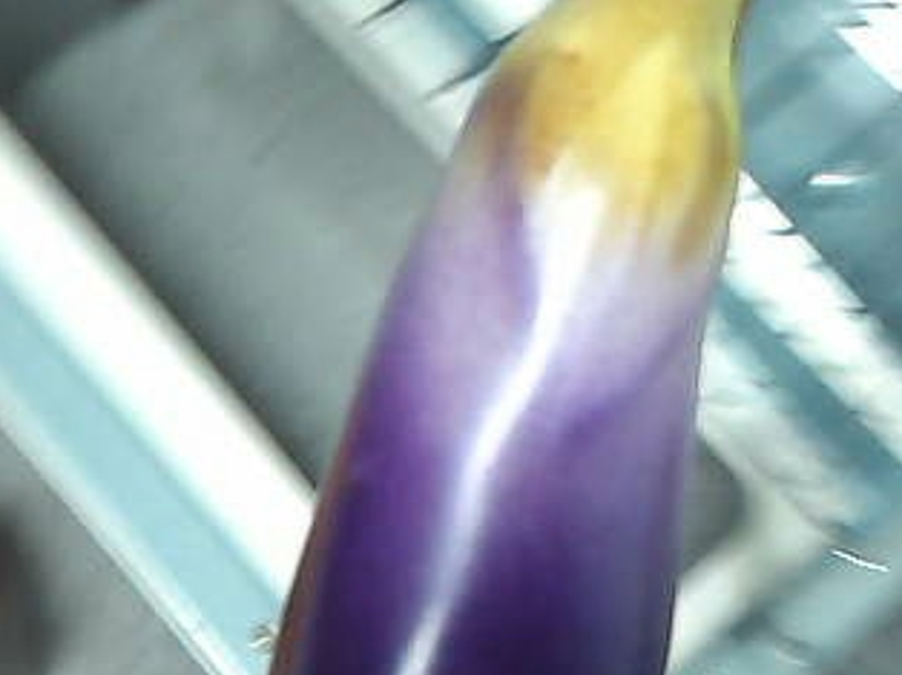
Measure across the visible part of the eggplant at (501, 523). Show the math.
True size ≈ 2.7 cm
Endpoints: (323, 504), (678, 542)
Size in pixels = sqrt((678 - 323)^2 + (542 - 504)^2) = 357 px
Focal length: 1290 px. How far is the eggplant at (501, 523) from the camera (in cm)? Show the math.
Depth = focal length * true size / size in pixels = 1290 * 2.7 / 357 = 9.8 cm
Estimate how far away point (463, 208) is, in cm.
9.8
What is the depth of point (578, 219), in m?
0.093
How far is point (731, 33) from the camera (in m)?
0.102
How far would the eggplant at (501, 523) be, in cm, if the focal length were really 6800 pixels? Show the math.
Depth = focal length * true size / size in pixels = 6800 * 2.7 / 357 = 51.4 cm
